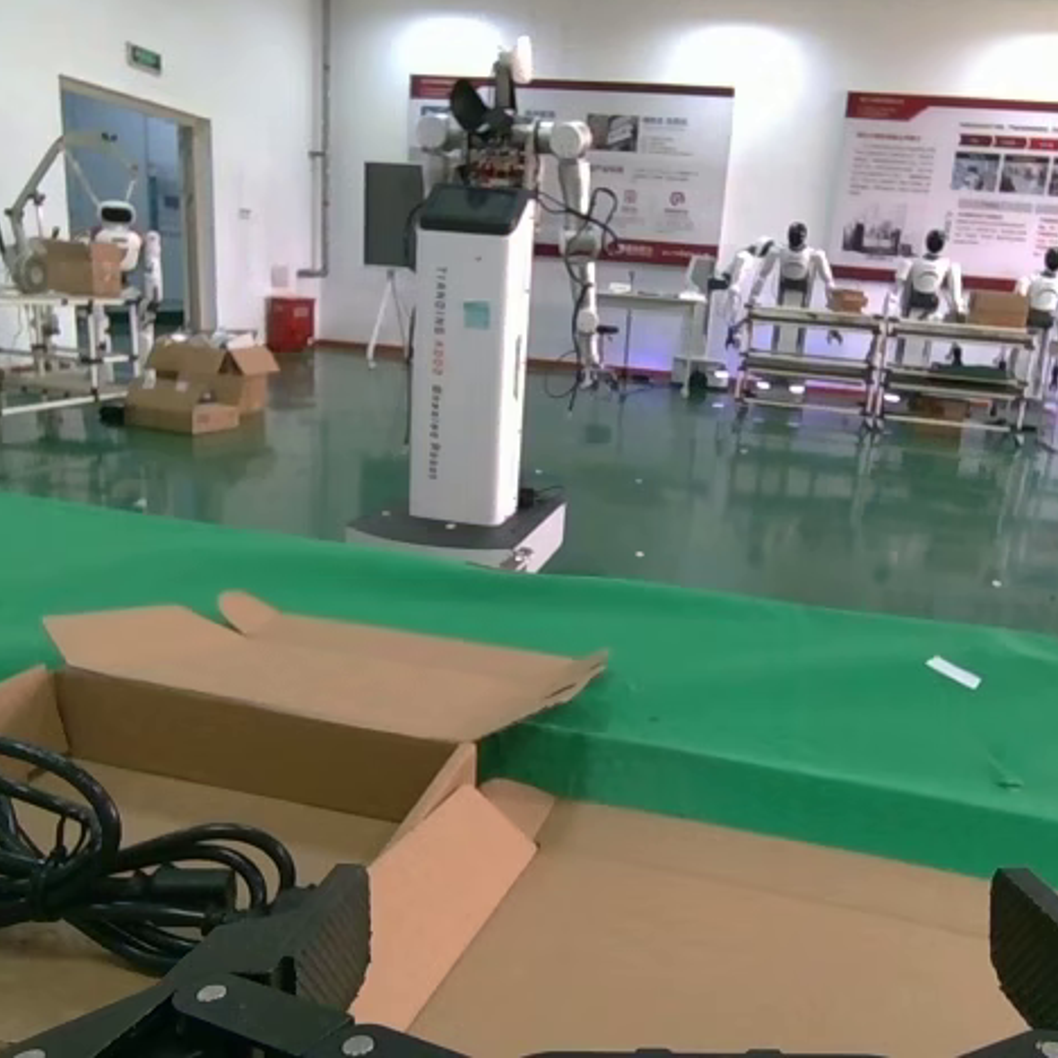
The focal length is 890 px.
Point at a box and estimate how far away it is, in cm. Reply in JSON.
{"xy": [993, 310], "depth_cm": 561.8}
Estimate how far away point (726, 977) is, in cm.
36.2
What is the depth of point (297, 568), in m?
0.799
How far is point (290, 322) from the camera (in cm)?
676.2
